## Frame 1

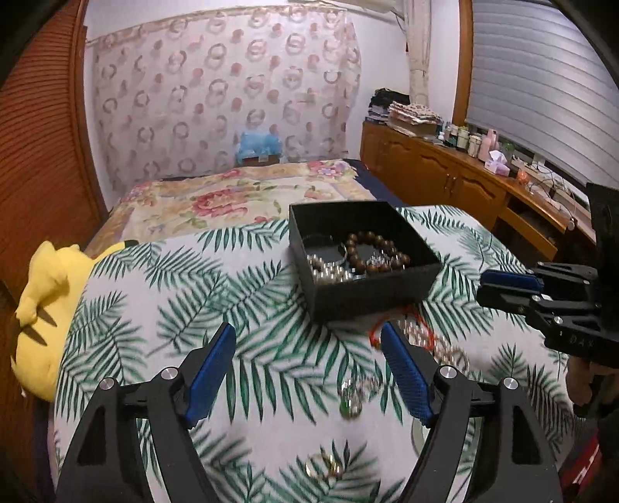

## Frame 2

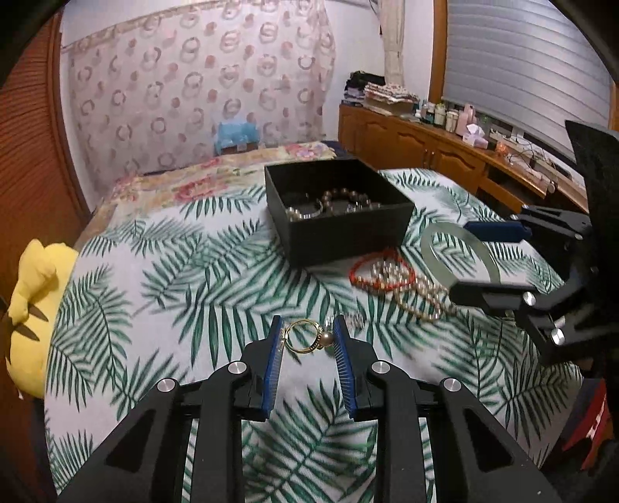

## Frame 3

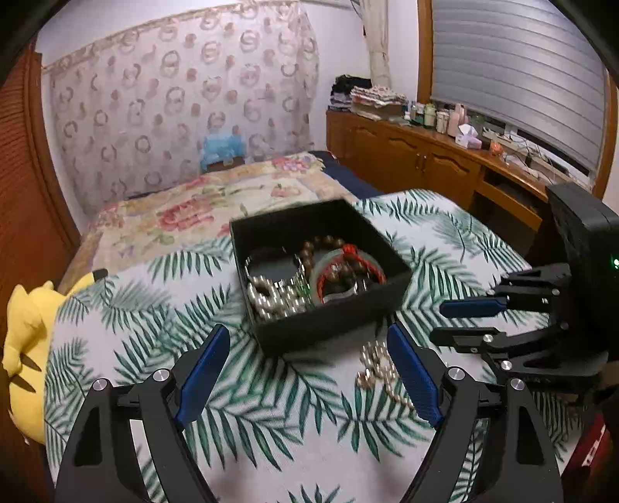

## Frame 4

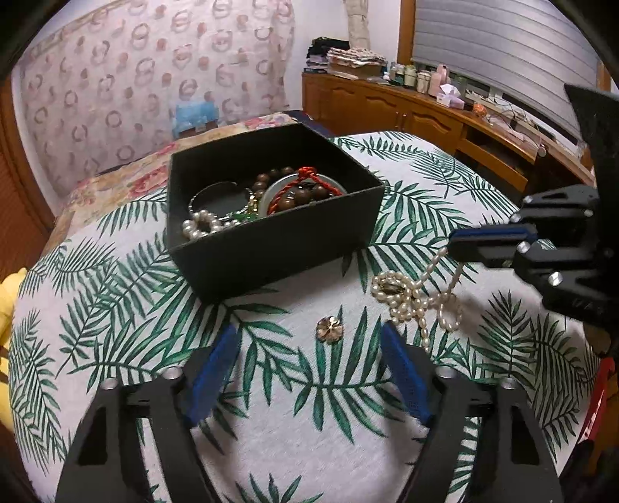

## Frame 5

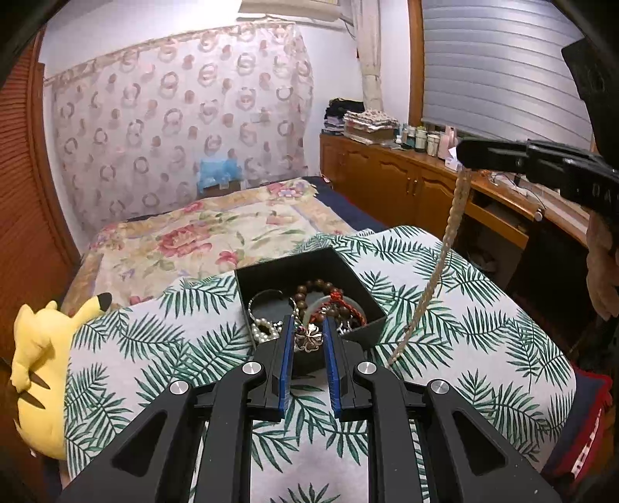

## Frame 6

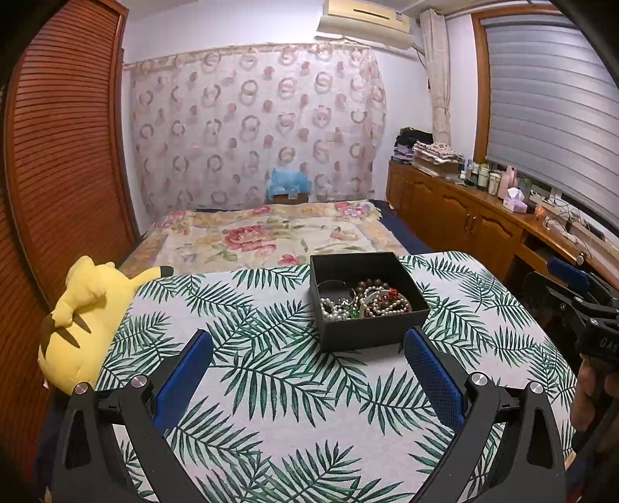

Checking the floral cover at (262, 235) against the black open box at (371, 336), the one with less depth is the black open box.
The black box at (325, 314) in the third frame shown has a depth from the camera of 6 inches.
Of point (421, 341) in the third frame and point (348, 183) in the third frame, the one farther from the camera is point (348, 183) in the third frame.
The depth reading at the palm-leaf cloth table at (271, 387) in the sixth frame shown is 9 inches.
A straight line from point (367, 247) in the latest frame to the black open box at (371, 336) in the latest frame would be 33 inches long.
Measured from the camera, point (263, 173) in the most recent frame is 78 inches away.
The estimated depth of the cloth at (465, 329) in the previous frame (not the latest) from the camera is 10 inches.
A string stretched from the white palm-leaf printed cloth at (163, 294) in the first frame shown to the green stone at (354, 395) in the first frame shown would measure 9 inches.
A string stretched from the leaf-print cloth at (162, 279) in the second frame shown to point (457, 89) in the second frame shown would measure 83 inches.
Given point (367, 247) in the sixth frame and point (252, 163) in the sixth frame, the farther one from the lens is point (252, 163) in the sixth frame.
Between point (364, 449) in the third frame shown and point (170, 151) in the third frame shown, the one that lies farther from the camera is point (170, 151) in the third frame shown.
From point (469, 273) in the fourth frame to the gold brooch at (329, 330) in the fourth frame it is 5 inches.
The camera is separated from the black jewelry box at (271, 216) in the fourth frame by 4 inches.
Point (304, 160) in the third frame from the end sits 9 inches from the camera.
